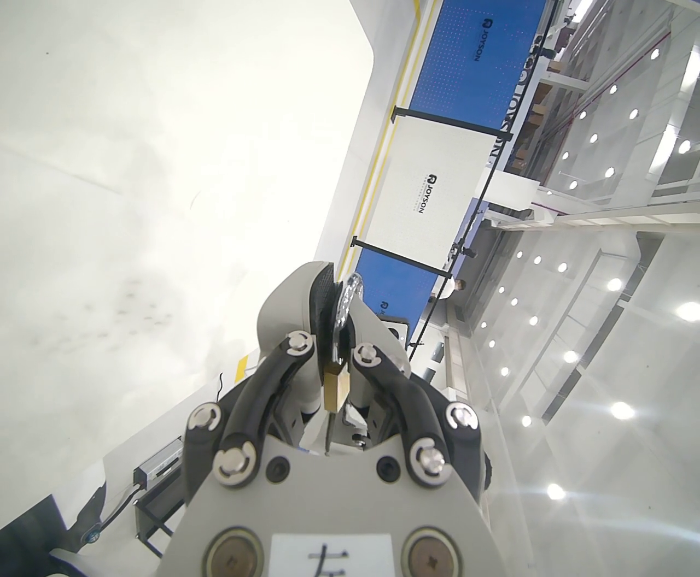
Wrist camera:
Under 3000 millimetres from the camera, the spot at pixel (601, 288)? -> no
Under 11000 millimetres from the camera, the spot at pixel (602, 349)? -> yes
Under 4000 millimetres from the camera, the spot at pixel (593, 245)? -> no
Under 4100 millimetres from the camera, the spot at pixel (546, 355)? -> no
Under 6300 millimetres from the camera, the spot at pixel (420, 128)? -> yes
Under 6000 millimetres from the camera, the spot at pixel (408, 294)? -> yes
